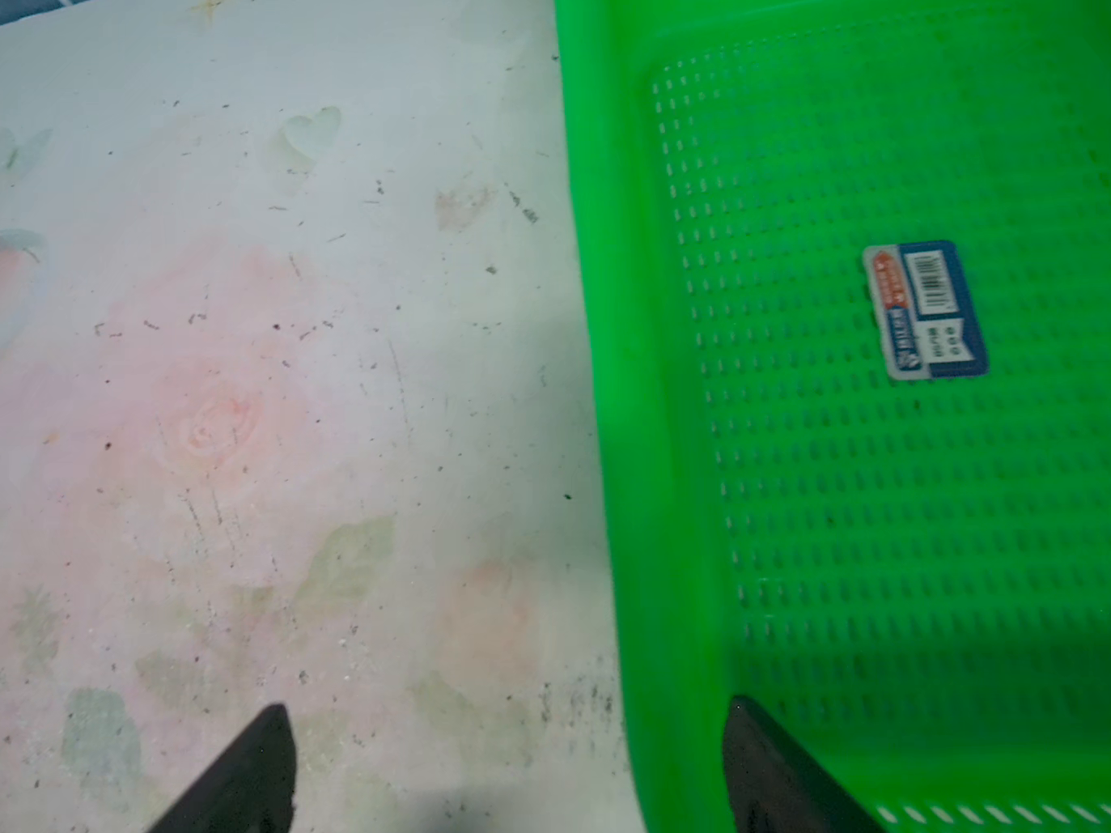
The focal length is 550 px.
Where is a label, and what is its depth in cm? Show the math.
Position in the image: (932, 337)
Edges: (911, 244), (940, 377)
Apparent size = √((940 − 911)² + (377 − 244)²) = 136 px
Actual size ≈ 5.4 cm
Depth = focal length × actual size ÷ apparent size = 550 × 5.4 ÷ 136 = 21.8 cm
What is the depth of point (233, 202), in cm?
29.2
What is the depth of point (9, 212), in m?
0.317
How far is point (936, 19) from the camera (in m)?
0.255
